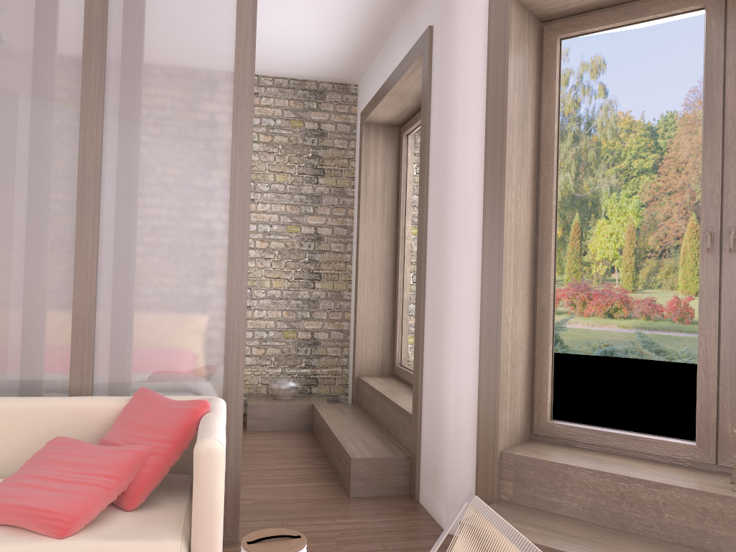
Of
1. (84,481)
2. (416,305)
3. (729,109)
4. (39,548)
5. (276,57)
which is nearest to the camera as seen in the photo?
(39,548)

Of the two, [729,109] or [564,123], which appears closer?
[729,109]

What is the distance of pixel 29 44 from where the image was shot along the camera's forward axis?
9.86ft

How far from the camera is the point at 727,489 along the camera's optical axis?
266 cm

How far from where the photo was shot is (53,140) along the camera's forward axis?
302 centimetres

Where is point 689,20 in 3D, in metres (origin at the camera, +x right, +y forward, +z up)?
(1.54, 3.05, 1.22)

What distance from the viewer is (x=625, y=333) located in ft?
10.4

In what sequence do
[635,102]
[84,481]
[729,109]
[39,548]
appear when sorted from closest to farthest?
1. [39,548]
2. [84,481]
3. [729,109]
4. [635,102]

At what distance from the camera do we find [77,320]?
2.98 metres

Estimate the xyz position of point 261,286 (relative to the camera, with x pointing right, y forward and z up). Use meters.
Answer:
(-0.99, 5.97, -0.10)

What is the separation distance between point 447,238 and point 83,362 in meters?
1.94

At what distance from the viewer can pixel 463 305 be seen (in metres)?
3.32

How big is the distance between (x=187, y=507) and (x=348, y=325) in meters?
3.78

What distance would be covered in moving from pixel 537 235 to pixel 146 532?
7.87ft

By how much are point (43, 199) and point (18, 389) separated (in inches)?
35.4

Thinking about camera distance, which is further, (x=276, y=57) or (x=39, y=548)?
(x=276, y=57)

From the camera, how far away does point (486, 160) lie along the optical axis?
3.24 meters

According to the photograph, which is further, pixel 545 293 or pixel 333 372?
pixel 333 372

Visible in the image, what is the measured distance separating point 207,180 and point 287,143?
3017mm

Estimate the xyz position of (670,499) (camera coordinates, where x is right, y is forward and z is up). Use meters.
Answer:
(1.28, 2.69, -0.95)

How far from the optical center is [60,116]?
9.94ft

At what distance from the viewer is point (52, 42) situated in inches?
119

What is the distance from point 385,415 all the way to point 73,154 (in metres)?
2.76
